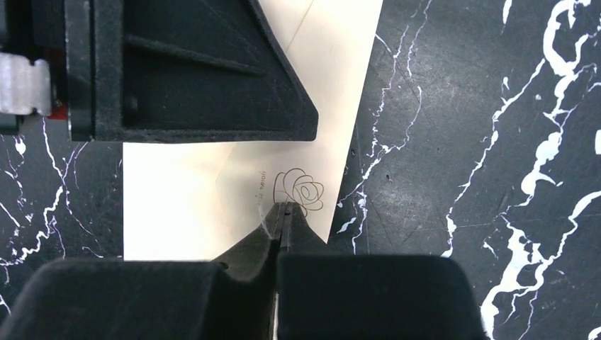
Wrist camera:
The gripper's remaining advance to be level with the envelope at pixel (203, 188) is 0.012m.
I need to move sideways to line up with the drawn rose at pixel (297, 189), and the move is 0.006m to the right.
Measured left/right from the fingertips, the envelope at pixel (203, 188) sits 0.041m to the left.
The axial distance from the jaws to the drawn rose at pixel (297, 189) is 0.008m.
